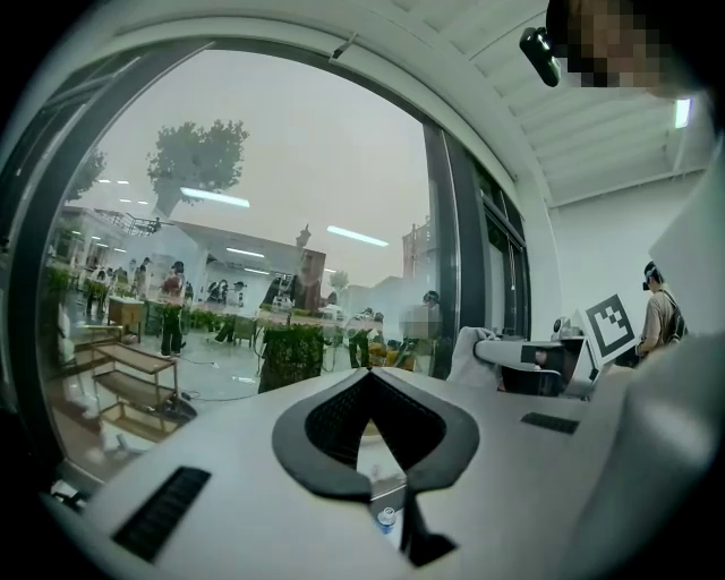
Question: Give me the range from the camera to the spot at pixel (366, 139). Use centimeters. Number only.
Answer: 78.2

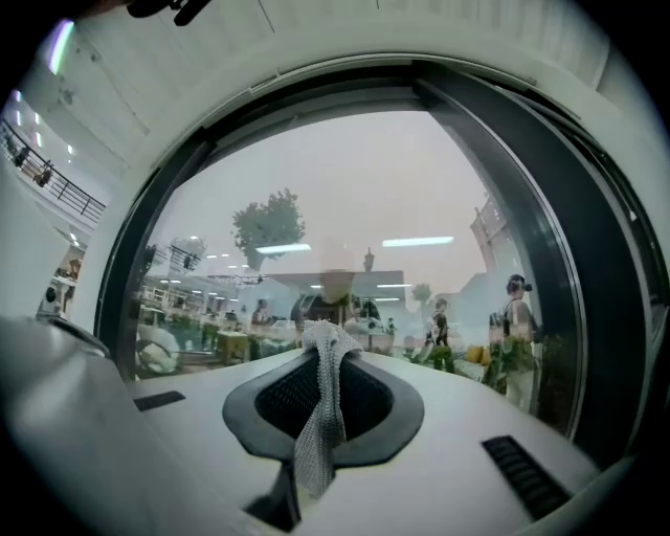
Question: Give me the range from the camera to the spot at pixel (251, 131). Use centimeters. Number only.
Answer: 90.9

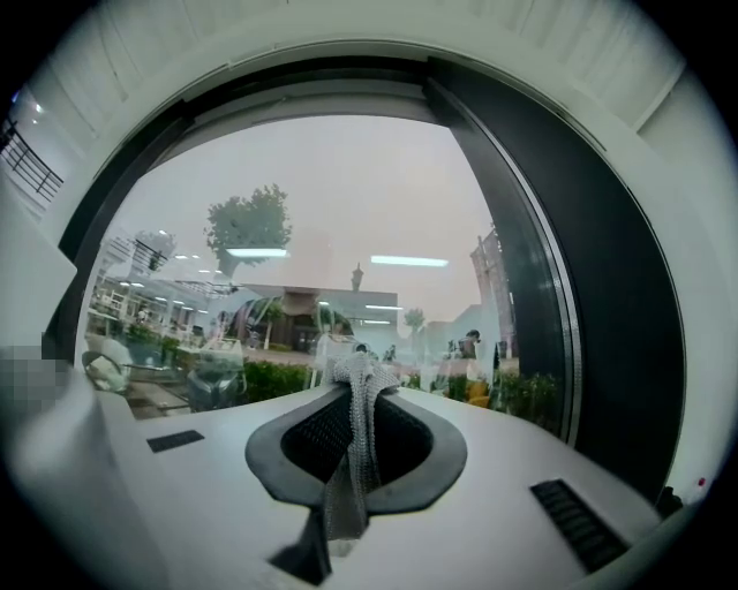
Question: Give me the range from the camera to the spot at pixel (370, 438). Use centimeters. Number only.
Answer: 9.0

